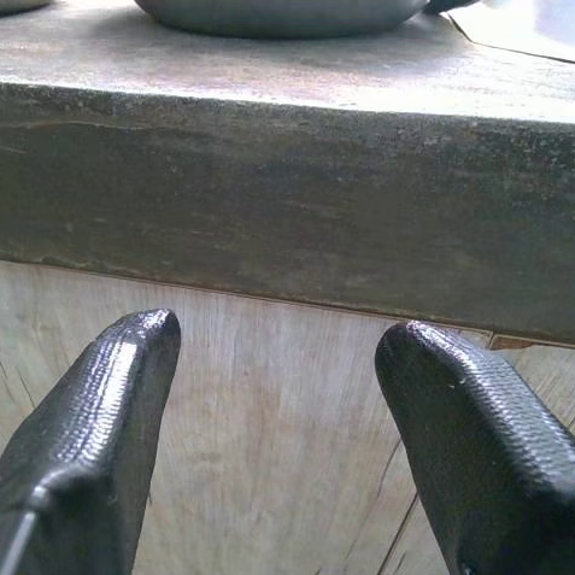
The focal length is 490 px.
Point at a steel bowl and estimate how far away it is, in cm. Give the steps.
Pixel: (248, 18)
Endpoints: (157, 19), (405, 19)
Size in pixels = 405 - 157 = 248 px
True size ≈ 11.5 cm
Distance = focal length × true size / size in pixels = 490 × 11.5 / 248 = 22.7 cm
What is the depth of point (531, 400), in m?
0.069
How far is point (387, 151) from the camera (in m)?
0.152
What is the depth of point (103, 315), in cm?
26.4
